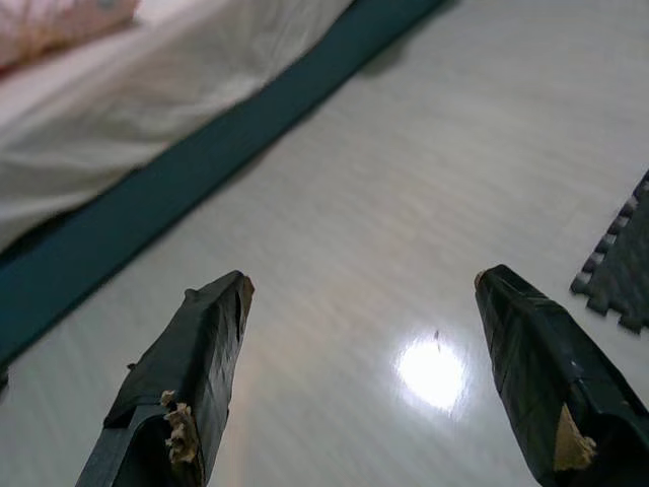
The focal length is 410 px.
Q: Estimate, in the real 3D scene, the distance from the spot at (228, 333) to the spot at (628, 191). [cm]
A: It comes to 99.8 centimetres.
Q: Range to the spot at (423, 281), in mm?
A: Maybe 825 millimetres.
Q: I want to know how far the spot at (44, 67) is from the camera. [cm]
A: Its depth is about 80.2 centimetres.
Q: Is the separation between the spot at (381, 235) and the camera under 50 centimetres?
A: No.
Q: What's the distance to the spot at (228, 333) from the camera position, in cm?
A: 9.2 centimetres from the camera.
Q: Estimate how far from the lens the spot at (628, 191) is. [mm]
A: Maybe 844 millimetres.
